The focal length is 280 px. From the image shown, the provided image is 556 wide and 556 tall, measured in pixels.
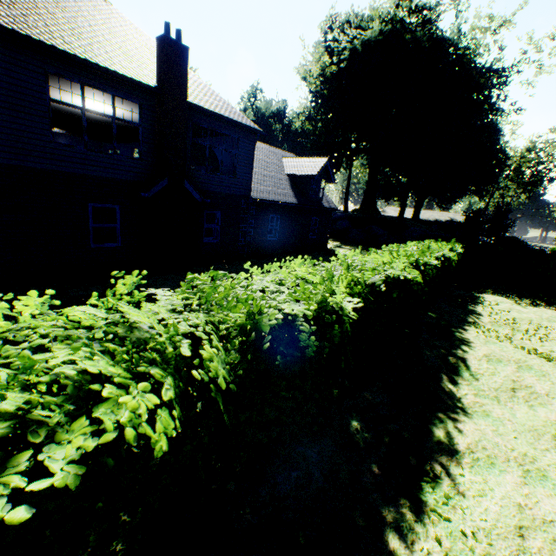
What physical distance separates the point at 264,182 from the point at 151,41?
28.3 feet

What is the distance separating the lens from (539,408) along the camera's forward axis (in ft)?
20.2

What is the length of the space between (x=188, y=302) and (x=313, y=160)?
2039cm

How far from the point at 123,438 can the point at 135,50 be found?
48.4ft

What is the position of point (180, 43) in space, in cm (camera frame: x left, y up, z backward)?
(364, 876, -1036)

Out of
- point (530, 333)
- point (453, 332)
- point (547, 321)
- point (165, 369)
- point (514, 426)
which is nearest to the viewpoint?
point (165, 369)

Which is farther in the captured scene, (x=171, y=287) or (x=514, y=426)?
(x=171, y=287)

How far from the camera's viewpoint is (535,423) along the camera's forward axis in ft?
18.7

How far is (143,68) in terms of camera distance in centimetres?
1083

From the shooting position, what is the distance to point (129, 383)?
1996mm

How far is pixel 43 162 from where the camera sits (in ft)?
28.6

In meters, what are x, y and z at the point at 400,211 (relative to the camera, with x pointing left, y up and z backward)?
(-15.55, 8.40, -35.16)

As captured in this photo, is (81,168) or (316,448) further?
(81,168)

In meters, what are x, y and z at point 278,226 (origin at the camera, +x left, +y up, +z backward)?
(-0.03, 3.45, -18.53)

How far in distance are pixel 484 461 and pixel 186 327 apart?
5.40 metres

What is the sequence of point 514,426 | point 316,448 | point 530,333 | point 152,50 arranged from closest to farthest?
point 316,448, point 514,426, point 530,333, point 152,50

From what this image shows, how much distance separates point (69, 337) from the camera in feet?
9.78

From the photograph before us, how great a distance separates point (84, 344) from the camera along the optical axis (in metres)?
2.12

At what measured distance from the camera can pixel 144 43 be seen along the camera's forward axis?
12445mm

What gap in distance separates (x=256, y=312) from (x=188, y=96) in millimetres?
11604

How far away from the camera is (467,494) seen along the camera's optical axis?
13.2 feet

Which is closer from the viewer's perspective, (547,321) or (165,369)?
(165,369)

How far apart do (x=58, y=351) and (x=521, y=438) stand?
7418mm
